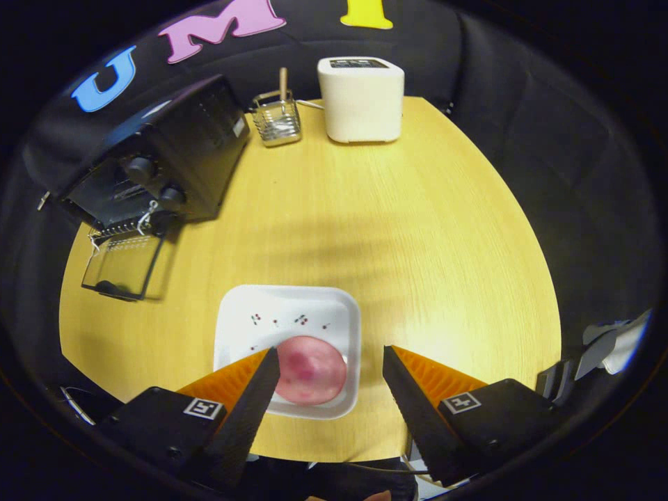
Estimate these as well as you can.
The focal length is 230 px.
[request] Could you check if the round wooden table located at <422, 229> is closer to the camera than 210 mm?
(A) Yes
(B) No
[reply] B
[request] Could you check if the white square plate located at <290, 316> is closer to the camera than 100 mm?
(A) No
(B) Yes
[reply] A
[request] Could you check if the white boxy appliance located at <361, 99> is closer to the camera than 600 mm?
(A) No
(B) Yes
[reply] B
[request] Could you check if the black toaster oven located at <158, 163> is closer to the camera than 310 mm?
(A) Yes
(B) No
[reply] A
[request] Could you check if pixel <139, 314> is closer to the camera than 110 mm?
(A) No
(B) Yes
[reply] A
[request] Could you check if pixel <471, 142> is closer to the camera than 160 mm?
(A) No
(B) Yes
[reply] A
